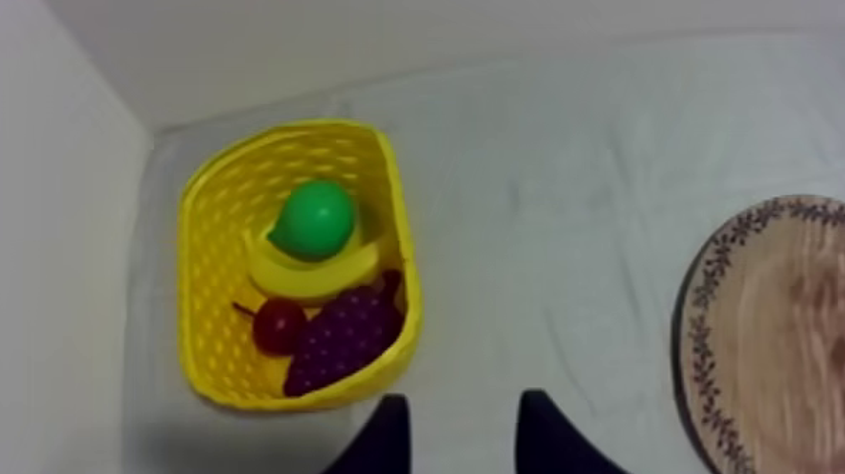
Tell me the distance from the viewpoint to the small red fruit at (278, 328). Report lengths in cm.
44.5 cm.

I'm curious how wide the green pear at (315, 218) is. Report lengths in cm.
6.5 cm.

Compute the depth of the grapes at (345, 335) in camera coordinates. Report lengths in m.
0.429 m.

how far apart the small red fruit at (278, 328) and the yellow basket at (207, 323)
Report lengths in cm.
6.2 cm.

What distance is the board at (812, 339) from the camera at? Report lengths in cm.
42.1 cm.

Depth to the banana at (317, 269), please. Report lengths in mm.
464 mm.

